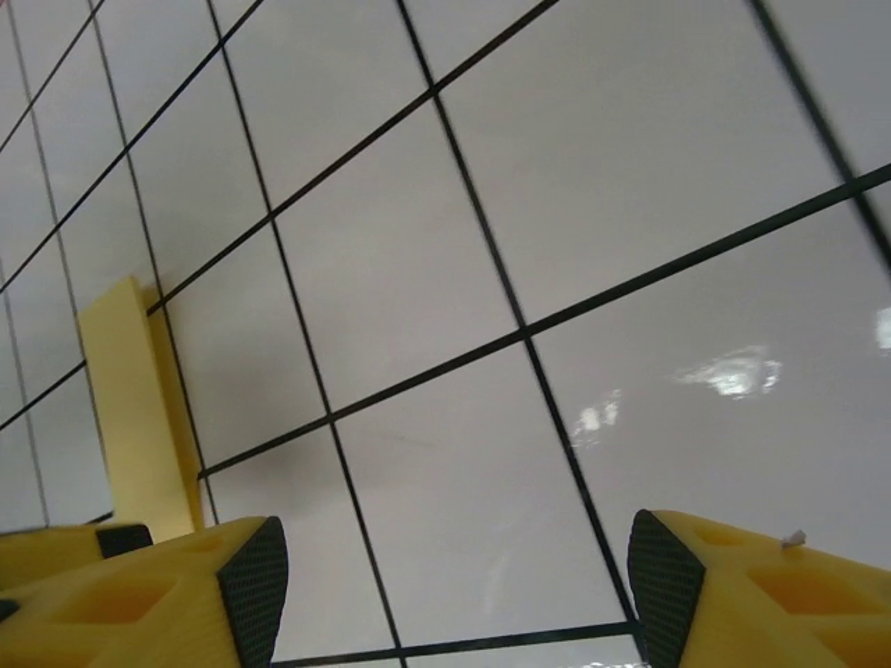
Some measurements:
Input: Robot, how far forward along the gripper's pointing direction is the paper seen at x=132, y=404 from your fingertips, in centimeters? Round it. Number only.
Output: 21
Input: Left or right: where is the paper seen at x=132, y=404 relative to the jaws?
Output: left
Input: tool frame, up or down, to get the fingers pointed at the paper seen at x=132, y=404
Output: down
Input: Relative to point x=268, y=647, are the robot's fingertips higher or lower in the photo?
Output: higher
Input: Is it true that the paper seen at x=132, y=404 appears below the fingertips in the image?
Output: no
